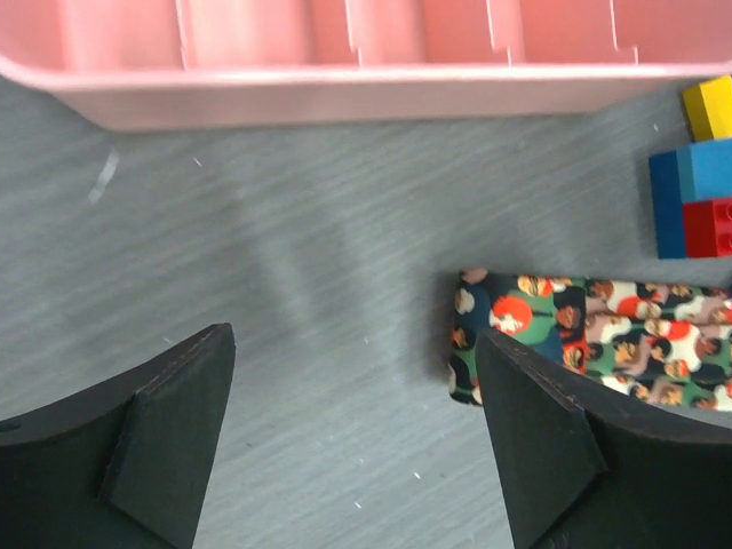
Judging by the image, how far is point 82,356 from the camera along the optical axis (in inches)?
8.74

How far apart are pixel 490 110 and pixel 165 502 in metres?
0.23

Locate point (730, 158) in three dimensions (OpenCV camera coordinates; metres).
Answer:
(0.195, -0.062, 0.264)

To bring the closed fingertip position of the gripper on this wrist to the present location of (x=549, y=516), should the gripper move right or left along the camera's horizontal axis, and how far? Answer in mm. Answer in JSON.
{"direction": "right", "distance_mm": 39}

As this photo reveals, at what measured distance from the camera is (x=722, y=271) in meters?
0.32

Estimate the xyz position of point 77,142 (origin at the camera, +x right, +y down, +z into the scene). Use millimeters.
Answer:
(-131, -60, 221)

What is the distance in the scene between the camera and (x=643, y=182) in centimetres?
29.9

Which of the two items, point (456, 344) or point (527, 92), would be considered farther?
point (456, 344)

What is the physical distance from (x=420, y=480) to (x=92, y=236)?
0.20 metres

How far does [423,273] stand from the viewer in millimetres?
264

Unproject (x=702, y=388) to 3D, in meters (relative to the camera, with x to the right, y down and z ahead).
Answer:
(0.206, 0.070, 0.301)

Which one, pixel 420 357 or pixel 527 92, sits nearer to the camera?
pixel 527 92

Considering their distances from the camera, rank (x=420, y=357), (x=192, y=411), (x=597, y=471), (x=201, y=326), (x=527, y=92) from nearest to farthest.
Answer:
(x=597, y=471) → (x=192, y=411) → (x=527, y=92) → (x=201, y=326) → (x=420, y=357)

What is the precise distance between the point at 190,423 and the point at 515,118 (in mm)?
240

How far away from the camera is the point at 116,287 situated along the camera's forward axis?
22.5 cm

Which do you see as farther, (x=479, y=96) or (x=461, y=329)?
(x=461, y=329)

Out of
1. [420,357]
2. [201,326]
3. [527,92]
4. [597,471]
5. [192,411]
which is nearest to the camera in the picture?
[597,471]

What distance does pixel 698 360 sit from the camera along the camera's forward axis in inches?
11.59

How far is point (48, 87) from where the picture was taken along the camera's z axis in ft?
0.48

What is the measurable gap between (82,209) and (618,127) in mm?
294

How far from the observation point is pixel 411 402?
262mm

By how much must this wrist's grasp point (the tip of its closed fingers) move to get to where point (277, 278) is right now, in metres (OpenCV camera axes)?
(-0.039, -0.017, 0.095)

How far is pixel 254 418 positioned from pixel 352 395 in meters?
0.05

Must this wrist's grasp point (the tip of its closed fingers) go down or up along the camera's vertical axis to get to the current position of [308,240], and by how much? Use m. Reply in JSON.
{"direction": "up", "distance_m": 0.036}

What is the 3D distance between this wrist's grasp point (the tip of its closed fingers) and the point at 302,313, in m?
0.10

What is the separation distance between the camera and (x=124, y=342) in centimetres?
22.6

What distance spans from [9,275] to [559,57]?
0.907 feet
